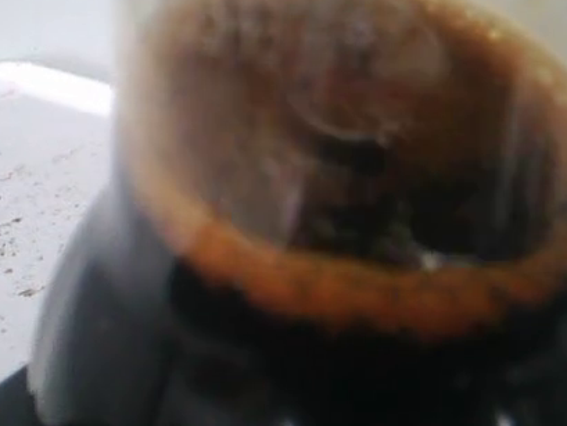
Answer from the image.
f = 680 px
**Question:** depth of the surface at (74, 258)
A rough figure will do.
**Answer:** approx. 0.30 m

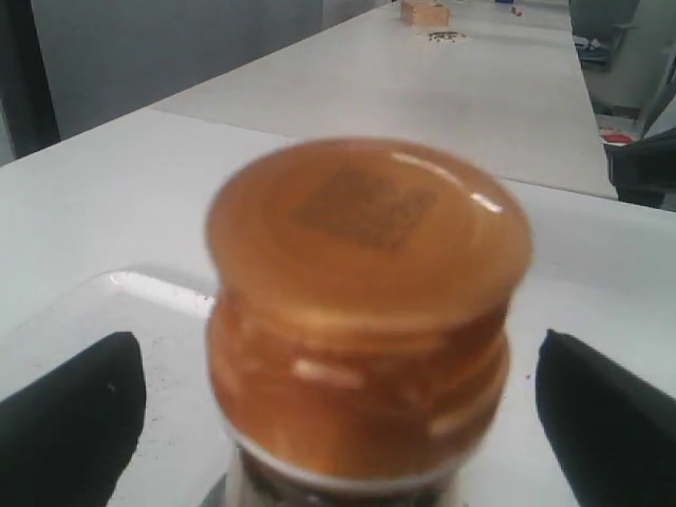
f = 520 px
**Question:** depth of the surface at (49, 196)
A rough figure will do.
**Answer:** approx. 0.56 m

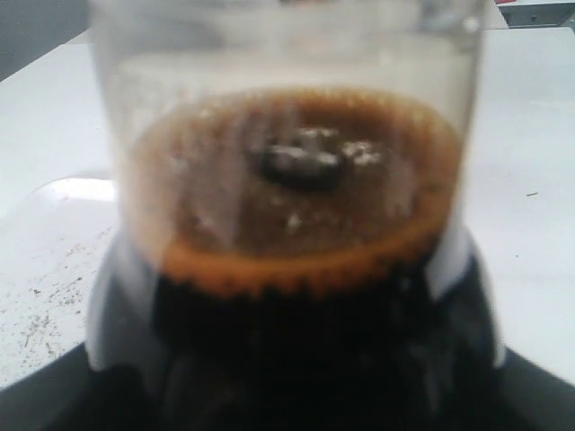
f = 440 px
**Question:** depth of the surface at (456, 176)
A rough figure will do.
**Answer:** approx. 0.36 m

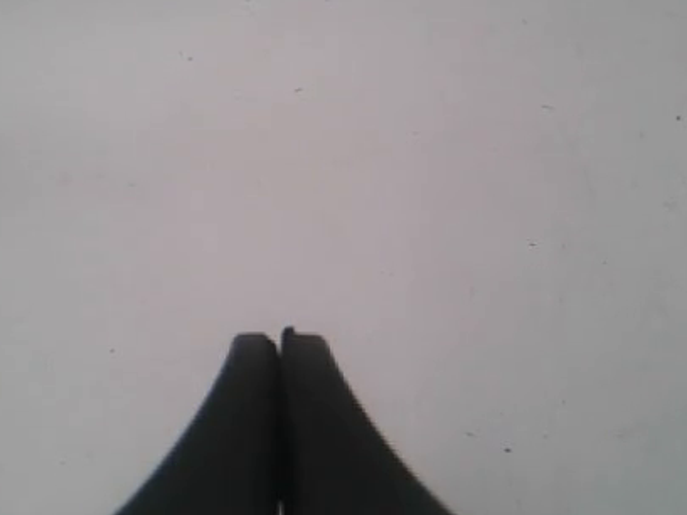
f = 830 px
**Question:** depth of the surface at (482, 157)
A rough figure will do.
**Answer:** approx. 0.34 m

